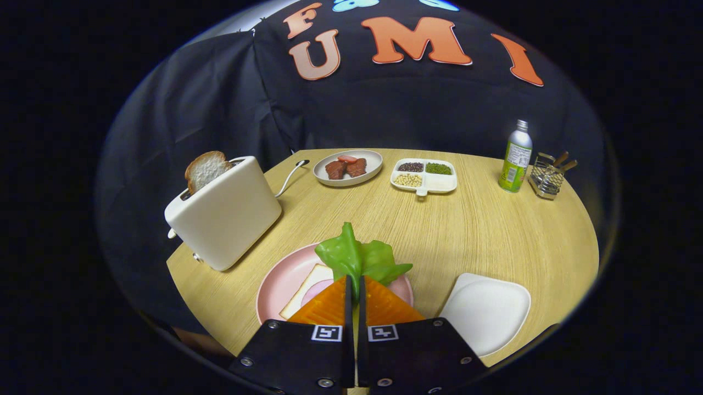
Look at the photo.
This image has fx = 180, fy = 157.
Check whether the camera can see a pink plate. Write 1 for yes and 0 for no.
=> 1
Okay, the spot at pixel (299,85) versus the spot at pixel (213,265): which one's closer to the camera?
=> The spot at pixel (213,265), by the look of it.
